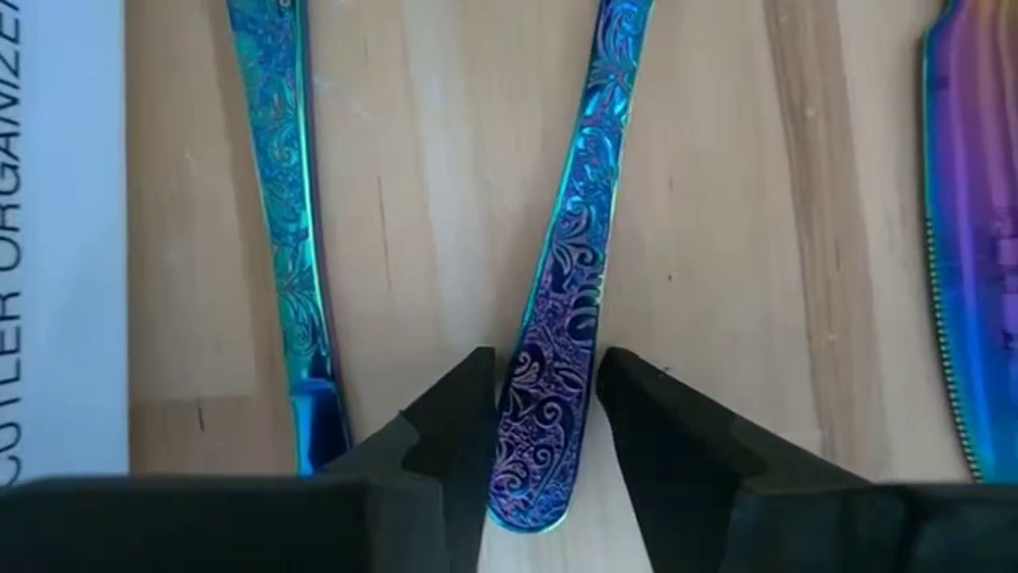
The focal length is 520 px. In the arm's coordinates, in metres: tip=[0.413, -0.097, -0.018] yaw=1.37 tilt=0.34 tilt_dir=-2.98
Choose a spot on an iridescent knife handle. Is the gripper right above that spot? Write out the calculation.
Iridescent knife handle: pixel (567, 303)
Where the gripper would land: (556, 372)
Gap right in the image: about 0.002 m
Gap up in the image: about 0.016 m
Image right, in the arm's axes = (cos(yaw), sin(yaw)) = (cos(1.37), sin(1.37)) = (0.199, 0.980)
Image up, in the arm's axes = (-sin(yaw), cos(yaw)) = (-0.980, 0.199)
Move = gap right * image right + gap up * image up = 0.002 * (0.199, 0.980) + 0.016 * (-0.980, 0.199) = (-0.015, 0.005) m
New position = tip + move = (0.413, -0.097) + (-0.015, 0.005) = (0.398, -0.092) m
Length of the move = sqrt((-0.015)^2 + 0.005^2) = 0.016 m
Lined up (within 0.02 m)? 0.016 < 0.02, so yes
